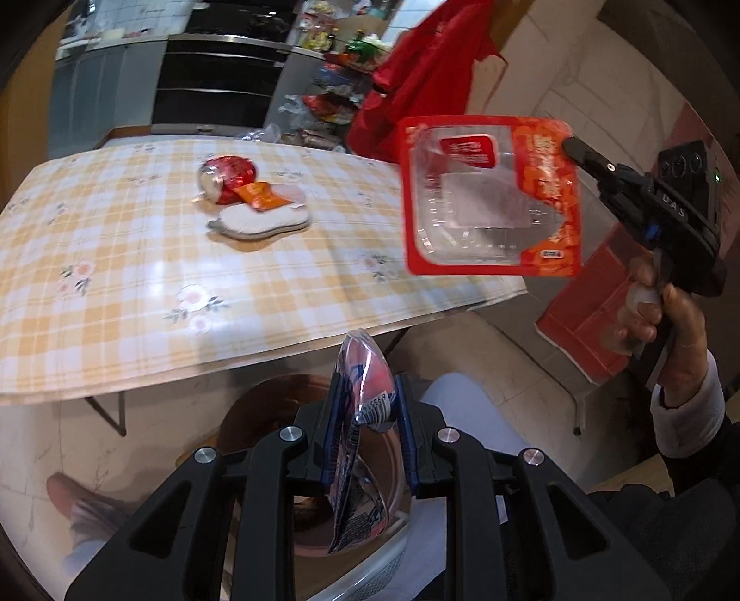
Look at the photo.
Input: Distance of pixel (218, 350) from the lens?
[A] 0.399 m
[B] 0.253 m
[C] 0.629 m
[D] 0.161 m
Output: [B] 0.253 m
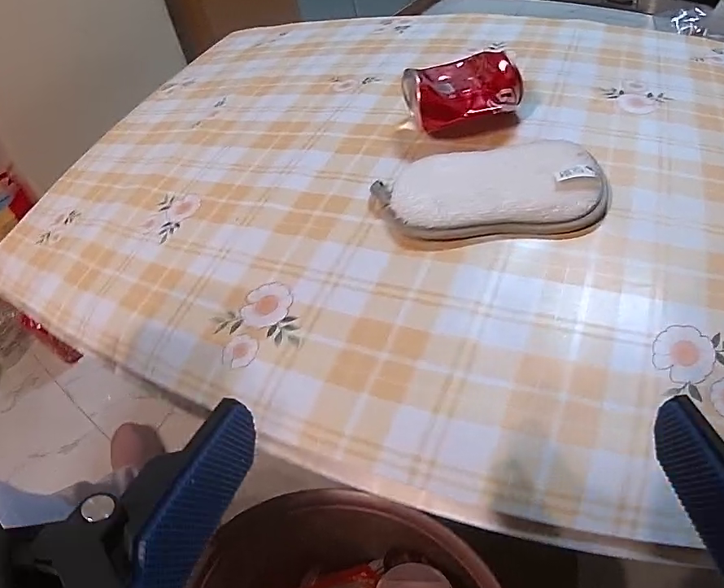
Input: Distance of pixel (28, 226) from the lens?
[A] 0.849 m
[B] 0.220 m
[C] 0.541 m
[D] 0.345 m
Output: [C] 0.541 m
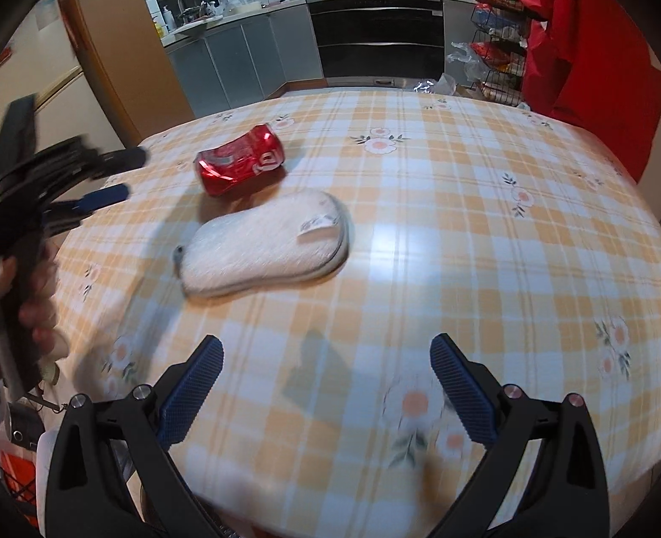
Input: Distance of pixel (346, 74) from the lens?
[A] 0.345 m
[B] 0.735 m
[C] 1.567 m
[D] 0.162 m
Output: [C] 1.567 m
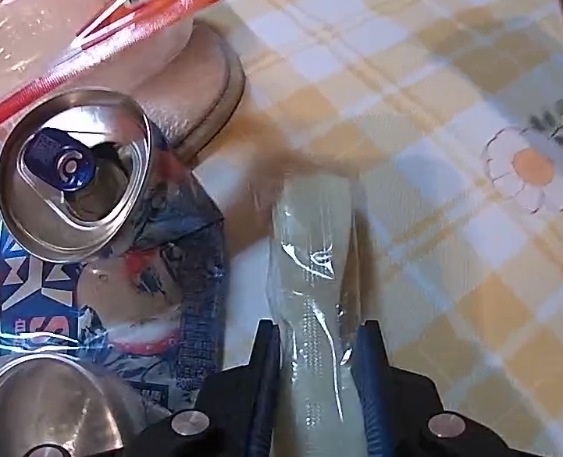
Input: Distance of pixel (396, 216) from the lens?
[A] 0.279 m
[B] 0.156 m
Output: [B] 0.156 m
